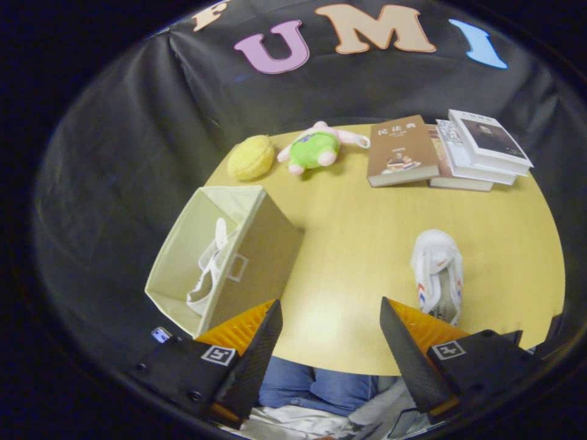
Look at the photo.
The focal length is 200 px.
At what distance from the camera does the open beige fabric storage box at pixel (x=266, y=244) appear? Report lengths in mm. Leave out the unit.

323

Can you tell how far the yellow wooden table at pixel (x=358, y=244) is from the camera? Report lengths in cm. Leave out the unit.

36.5

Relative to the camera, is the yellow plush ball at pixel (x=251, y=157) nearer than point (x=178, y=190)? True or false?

true

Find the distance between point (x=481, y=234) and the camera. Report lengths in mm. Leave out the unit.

272

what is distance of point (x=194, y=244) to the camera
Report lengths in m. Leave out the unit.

0.405

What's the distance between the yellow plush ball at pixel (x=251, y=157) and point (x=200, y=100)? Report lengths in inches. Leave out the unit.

25.9

